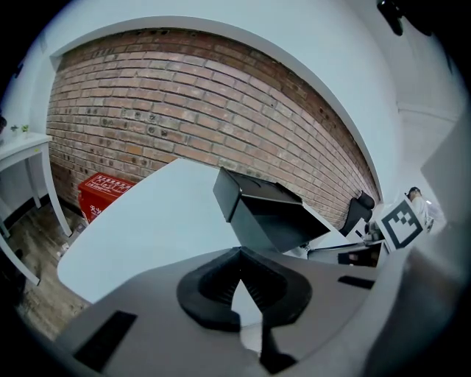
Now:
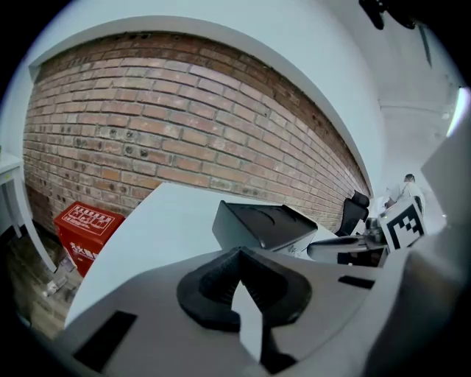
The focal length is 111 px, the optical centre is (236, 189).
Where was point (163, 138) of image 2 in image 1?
[181, 121]
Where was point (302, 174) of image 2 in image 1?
[306, 164]
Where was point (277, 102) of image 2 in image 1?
[284, 95]
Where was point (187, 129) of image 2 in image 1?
[201, 115]
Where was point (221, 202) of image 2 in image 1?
[221, 167]
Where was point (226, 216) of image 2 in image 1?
[223, 176]
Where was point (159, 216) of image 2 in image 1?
[174, 177]
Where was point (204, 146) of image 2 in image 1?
[216, 130]
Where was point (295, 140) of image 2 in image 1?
[300, 130]
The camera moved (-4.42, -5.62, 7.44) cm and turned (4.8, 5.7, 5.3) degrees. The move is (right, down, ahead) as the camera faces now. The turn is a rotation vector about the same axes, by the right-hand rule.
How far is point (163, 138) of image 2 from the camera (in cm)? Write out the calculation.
In image 1: (181, 121)
Lens distortion: too large to triangulate
Estimated depth ≈ 37.7 cm
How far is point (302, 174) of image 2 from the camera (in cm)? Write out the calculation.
In image 1: (306, 164)
Lens distortion: too large to triangulate
Estimated depth ≈ 67.3 cm
